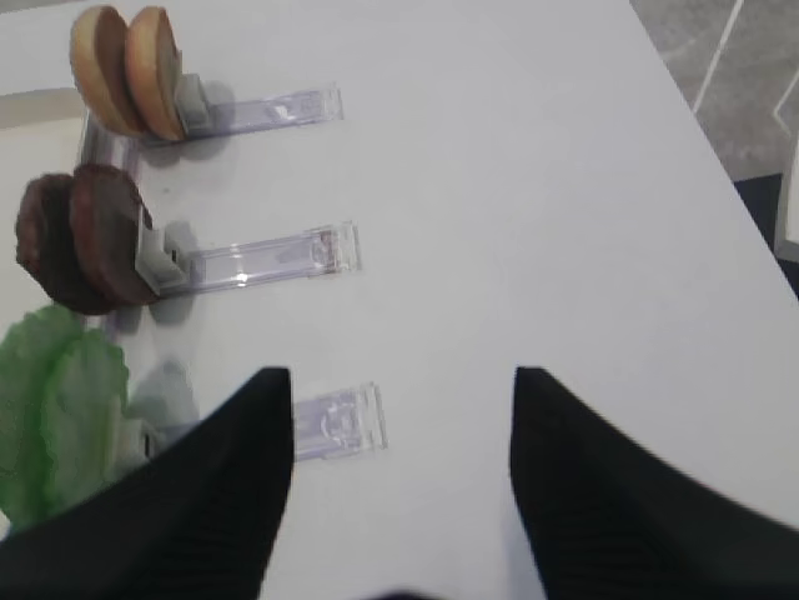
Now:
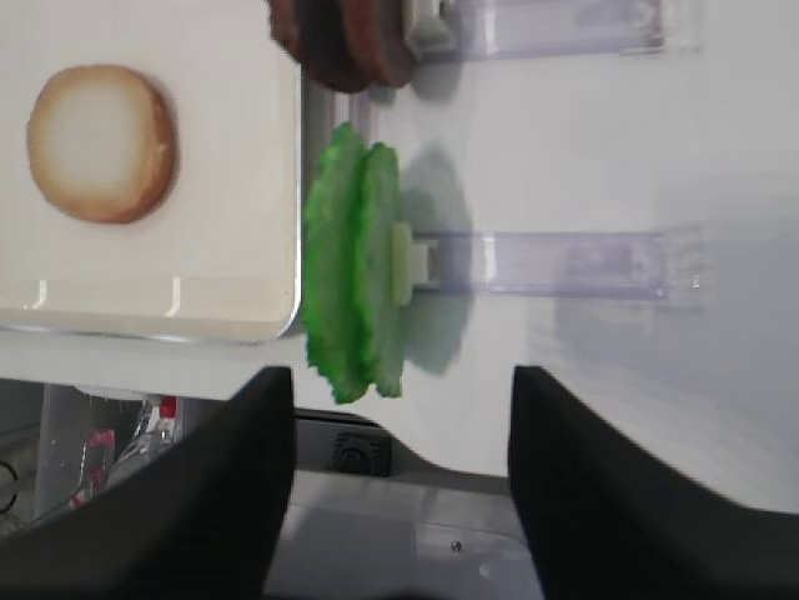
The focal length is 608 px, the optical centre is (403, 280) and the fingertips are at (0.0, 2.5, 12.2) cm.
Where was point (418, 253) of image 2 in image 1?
[131, 426]
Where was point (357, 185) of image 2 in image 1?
[52, 356]
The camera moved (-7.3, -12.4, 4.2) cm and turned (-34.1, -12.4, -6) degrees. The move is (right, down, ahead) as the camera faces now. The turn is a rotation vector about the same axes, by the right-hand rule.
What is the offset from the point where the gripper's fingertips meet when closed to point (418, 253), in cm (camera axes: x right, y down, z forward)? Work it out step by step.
Match in image 1: (131, 426)
Lens distortion: small
Corrected for the turn = (131, 426) rotated by (34.1, 12.4, 6) degrees = (277, 31)
Shift in y = 31 - 253 = -222 px
Pixels from centre = 31 - 280 = -249 px
Depth = (focal length × move down - pixels from centre × move ahead) / shift = (608 × (-12.4) - (-249) × 4.2) / (-222) = (-7539.2 - (-1045.8)) / (-222) = -6493.4 / (-222) = 29.2 cm
Right of the camera = (x - centre x) × depth / focal length = (418 - 403) × 29.2 / 608 = 0.7 cm
Down from the camera = (y - centre y) × depth / focal length = (253 - 280) × 29.2 / 608 = -1.3 cm
Offset = (right, down, depth) - fingertips = (0.7, -1.3, 29.2) - (0.0, 2.5, 12.2) = (0.7, -3.8, 17.0) cm
Between the fingers? no
